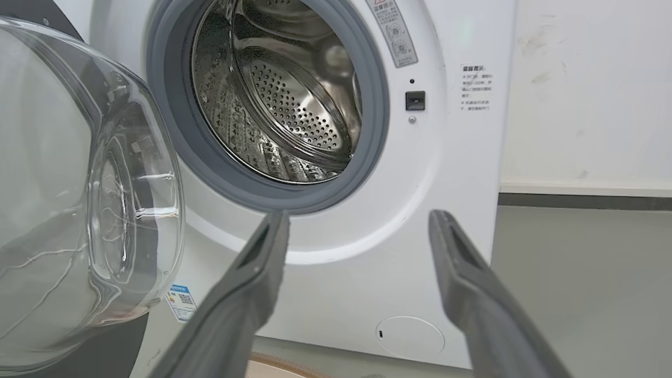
Checking the spot at pixel 342,131 against the grey label near 391,27, the one with less depth is the grey label near 391,27.
The camera sees the spot at pixel 542,260 at a depth of 32.7 inches.
The spot at pixel 543,300 is at a depth of 28.5 inches.
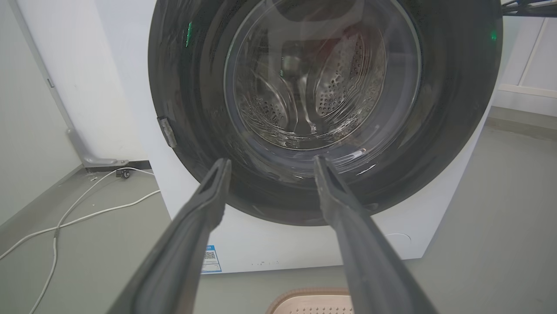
Checking the washing machine door near 452,109 against the spot at pixel 346,94, the one with less depth is the washing machine door near 452,109.
The camera sees the spot at pixel 159,158 at a depth of 14.8 inches.
The spot at pixel 437,101 is at a depth of 12.6 inches.
